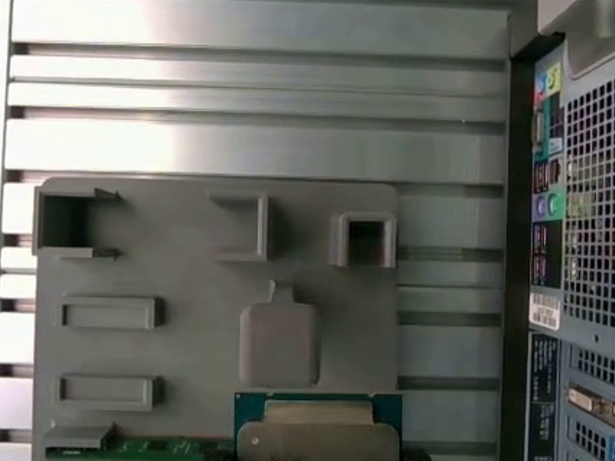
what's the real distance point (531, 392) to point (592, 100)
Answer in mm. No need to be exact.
169 millimeters
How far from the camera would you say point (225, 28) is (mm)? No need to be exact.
353 millimeters
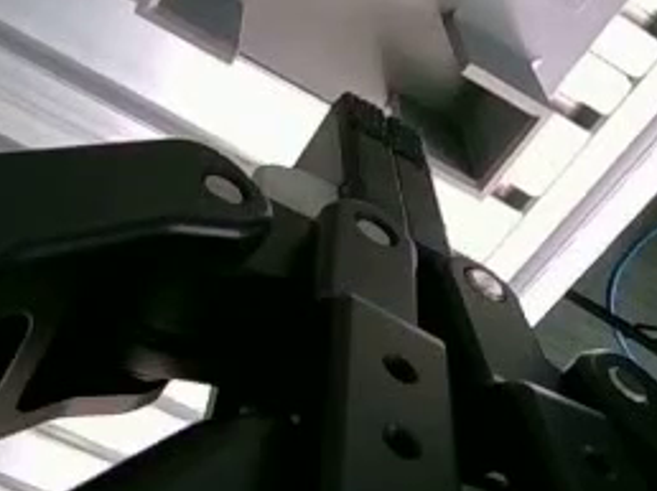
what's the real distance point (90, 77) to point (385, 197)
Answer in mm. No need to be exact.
232 millimeters
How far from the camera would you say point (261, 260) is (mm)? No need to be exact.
115 millimeters
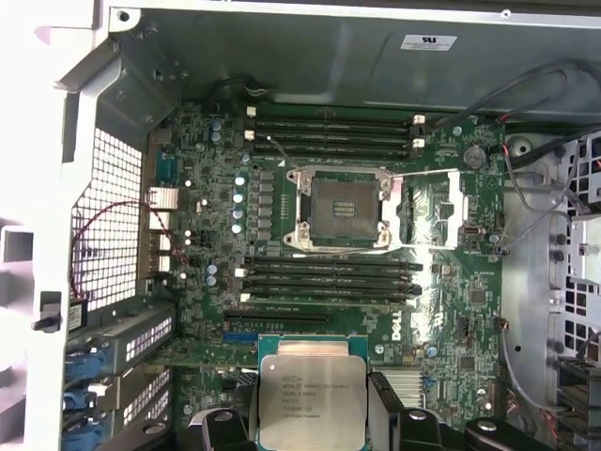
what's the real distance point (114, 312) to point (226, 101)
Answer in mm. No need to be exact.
195 millimeters
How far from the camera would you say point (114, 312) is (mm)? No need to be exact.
251 millimeters
